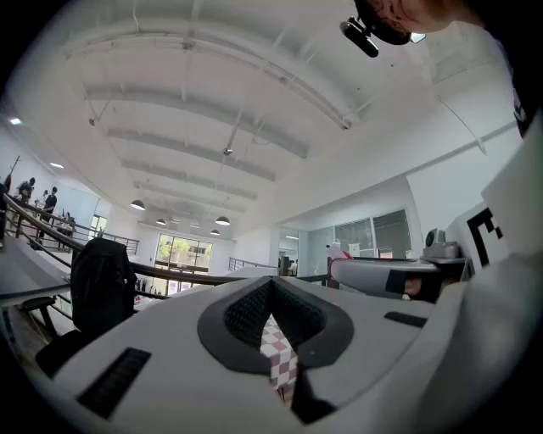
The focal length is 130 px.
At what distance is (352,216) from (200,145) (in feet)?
15.154

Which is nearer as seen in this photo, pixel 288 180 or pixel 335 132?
pixel 335 132

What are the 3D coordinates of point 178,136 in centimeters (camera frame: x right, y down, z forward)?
(-241.3, -209.1, 257.7)

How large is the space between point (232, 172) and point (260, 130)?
6.363 feet

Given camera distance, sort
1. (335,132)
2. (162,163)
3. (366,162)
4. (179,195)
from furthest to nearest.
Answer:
1. (179,195)
2. (162,163)
3. (335,132)
4. (366,162)

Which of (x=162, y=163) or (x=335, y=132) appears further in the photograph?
(x=162, y=163)

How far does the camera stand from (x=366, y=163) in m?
1.593

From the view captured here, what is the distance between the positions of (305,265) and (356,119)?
4.694 meters

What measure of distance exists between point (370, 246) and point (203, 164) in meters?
5.446

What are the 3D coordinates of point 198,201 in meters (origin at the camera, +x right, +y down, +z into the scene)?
(-3.373, -0.684, 5.410)

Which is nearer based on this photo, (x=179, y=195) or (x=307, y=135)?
(x=307, y=135)

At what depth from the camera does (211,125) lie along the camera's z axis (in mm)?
2368

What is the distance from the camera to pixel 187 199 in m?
5.188

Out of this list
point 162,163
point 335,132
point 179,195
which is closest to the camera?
point 335,132

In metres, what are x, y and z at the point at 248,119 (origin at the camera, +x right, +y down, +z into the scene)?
(-0.469, -1.964, 2.201)

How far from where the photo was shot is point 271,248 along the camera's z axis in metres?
4.133

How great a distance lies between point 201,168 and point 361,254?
5.563m

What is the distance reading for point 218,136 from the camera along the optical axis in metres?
2.685

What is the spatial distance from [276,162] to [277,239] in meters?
2.480

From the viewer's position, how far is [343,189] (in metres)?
1.909

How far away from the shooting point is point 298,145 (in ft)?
8.995

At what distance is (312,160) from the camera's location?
9.081 ft

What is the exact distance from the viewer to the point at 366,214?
116.03 inches
